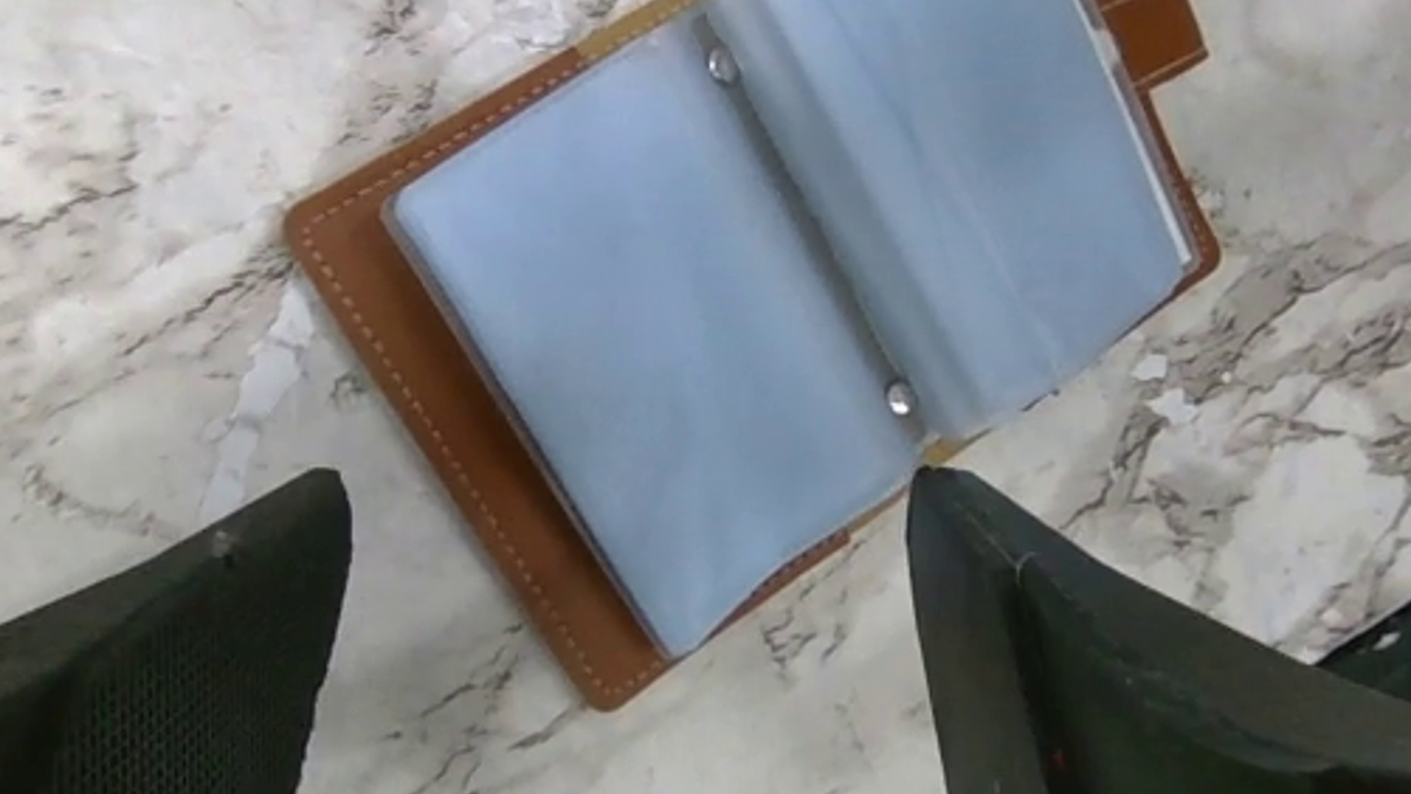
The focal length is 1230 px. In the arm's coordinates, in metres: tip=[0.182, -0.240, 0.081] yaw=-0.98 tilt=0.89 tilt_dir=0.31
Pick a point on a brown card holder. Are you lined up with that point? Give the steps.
Brown card holder: pixel (423, 370)
Going straight down, the gripper lands at: (525, 440)
Offset right in the picture ≈ -0.016 m
Offset up in the picture ≈ 0.012 m
Picture right, in the arm's axes = (cos(yaw), sin(yaw)) = (cos(-0.98), sin(-0.98)) = (0.557, -0.830)
Picture up, in the arm's axes = (-sin(yaw), cos(yaw)) = (0.830, 0.557)
Move = offset right × picture right + offset up × picture up = -0.016 × (0.557, -0.830) + 0.012 × (0.830, 0.557) = (0.001, 0.020) m
Goal = tip + move = (0.182, -0.240) + (0.001, 0.020) = (0.183, -0.220) m
Distance to move = √(0.001² + 0.020²) = 0.02002 m
Lined up (within 0.02 m)? 0.02002 ≥ 0.02, so no
